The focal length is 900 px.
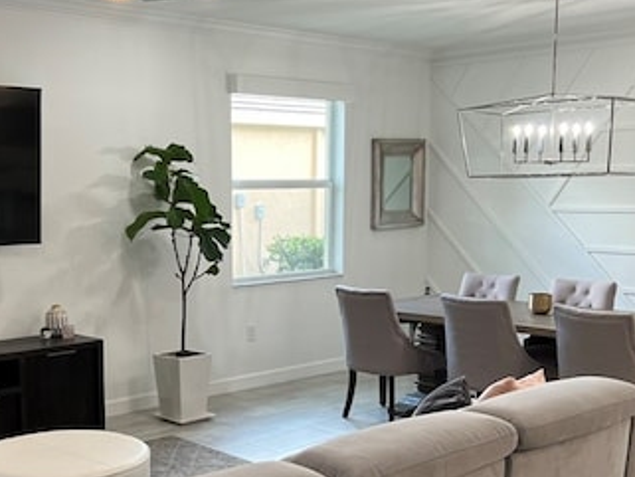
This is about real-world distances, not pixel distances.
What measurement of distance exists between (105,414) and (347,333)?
1.60 meters

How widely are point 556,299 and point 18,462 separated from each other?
4126 mm

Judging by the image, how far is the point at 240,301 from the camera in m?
6.51

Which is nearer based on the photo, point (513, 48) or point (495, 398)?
point (495, 398)

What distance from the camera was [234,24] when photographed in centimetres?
628

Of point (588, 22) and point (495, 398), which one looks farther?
point (588, 22)

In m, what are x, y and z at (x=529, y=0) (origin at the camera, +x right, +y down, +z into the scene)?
(1.27, -1.44, 5.80)

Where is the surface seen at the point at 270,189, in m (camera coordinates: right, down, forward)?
(-0.37, -0.37, 6.82)

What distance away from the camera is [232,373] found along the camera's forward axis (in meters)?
6.47

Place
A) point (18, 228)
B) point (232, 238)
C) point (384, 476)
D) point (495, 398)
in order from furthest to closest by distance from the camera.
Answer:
1. point (232, 238)
2. point (18, 228)
3. point (495, 398)
4. point (384, 476)

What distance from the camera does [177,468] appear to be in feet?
15.1

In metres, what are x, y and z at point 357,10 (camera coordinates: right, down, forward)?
(0.24, -1.46, 5.97)

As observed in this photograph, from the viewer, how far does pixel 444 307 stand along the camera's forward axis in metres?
5.15

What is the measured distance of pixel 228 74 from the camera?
6.32 m

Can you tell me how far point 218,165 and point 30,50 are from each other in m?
1.59

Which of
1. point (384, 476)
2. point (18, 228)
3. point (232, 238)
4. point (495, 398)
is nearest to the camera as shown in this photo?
point (384, 476)

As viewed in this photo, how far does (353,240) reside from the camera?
24.2 feet

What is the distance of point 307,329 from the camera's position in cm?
705

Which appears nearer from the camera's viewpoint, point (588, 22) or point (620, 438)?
point (620, 438)

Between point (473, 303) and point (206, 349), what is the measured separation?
2080mm

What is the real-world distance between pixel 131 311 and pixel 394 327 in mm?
1693

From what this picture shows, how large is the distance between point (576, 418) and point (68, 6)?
12.7 ft

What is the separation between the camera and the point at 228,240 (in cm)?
568
